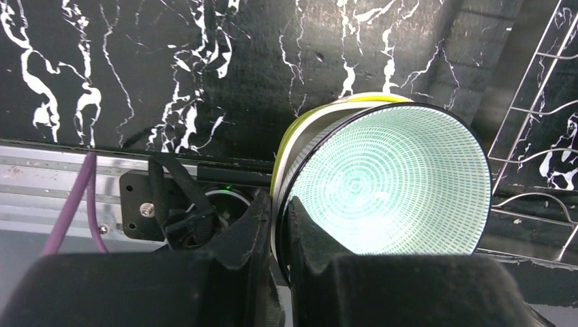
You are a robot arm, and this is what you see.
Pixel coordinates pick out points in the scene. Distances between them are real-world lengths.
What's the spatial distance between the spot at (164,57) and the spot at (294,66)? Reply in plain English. Around 4.2 in, point to point.
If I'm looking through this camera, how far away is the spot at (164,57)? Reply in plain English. I'd say 9.6 in.
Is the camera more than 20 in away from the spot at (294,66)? no
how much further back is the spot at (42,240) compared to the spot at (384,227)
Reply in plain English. Roughly 5.1 in.
